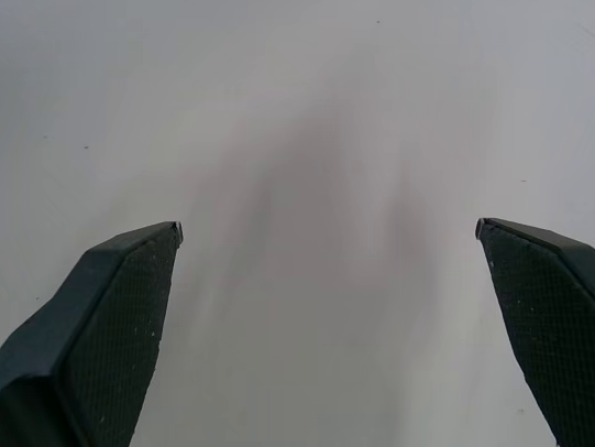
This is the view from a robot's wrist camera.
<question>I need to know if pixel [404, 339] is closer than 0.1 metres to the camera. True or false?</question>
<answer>false</answer>
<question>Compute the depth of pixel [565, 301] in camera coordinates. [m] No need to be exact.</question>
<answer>0.07 metres</answer>
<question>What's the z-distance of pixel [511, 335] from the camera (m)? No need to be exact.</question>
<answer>0.09 metres</answer>
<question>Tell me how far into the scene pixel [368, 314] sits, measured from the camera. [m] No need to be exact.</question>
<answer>0.16 metres</answer>
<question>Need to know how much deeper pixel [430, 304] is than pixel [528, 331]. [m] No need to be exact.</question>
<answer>0.08 metres</answer>
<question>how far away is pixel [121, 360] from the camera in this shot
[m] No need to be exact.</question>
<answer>0.07 metres</answer>
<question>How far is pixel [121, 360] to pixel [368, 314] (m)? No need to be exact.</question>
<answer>0.10 metres</answer>
